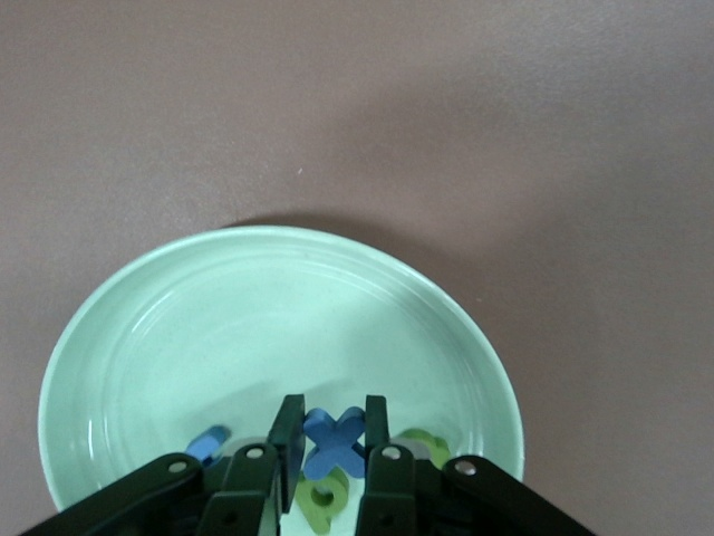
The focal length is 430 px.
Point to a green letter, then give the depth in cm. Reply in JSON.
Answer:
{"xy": [325, 496], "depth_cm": 20.3}

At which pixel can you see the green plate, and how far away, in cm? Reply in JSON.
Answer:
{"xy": [146, 336], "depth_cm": 18.8}

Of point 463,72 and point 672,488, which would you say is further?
point 672,488

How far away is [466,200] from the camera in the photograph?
178mm

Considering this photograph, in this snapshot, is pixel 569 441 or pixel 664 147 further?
pixel 569 441

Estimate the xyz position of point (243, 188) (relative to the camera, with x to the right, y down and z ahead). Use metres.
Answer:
(-0.048, -0.035, 0.179)

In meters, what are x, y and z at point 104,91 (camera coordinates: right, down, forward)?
(-0.103, -0.073, 0.172)

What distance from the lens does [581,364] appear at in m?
0.193

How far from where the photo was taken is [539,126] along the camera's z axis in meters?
0.171

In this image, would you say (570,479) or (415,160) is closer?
(415,160)

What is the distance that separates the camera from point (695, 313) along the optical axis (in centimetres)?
18.7

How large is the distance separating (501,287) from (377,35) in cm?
11.3

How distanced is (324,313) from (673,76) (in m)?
0.166

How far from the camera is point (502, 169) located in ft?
0.573

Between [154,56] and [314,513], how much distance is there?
0.683 feet

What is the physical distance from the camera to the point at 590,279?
0.184 m

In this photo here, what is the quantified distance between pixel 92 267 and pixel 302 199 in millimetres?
99

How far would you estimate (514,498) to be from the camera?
98 mm

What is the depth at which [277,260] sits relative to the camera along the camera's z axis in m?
0.176
